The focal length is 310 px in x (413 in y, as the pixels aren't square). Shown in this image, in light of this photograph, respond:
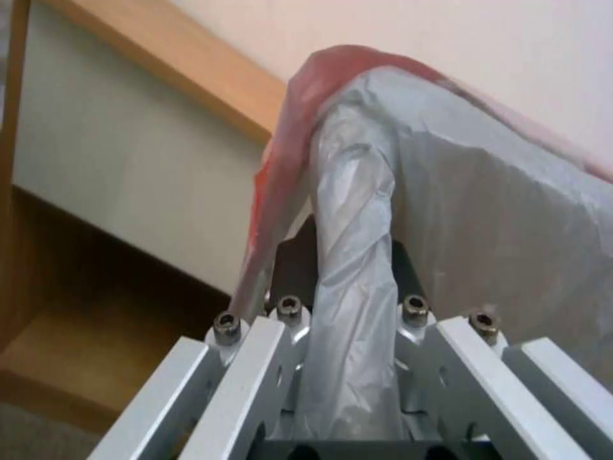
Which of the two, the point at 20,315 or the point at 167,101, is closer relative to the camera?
the point at 167,101

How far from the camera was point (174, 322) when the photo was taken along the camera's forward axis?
57.2 centimetres

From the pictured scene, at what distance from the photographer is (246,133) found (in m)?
0.295

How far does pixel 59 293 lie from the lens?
1.589 ft

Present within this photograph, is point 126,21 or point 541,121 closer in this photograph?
point 126,21

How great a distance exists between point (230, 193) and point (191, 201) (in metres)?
0.042

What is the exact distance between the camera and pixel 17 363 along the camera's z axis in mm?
406

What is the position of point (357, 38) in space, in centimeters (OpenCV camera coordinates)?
(9.4, -26.8, 58.5)

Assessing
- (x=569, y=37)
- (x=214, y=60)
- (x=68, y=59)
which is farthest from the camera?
(x=569, y=37)

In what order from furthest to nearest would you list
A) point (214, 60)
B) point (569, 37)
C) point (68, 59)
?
point (569, 37) > point (214, 60) > point (68, 59)

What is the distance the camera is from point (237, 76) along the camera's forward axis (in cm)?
40.1

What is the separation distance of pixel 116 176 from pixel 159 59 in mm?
106

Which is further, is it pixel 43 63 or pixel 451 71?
pixel 451 71

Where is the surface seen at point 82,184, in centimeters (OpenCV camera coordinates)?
(-23.0, -3.4, 31.8)

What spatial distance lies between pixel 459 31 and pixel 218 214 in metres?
0.534

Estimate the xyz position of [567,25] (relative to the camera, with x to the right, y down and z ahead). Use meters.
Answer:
(0.499, -0.292, 0.595)

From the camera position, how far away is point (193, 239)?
0.346 metres

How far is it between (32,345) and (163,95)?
13.83 inches

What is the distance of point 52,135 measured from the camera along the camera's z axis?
0.299 meters

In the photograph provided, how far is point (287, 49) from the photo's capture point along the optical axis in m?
0.586

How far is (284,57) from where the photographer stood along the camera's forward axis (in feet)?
1.936

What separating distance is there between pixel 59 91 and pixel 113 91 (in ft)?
0.165

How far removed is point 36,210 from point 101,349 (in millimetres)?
192
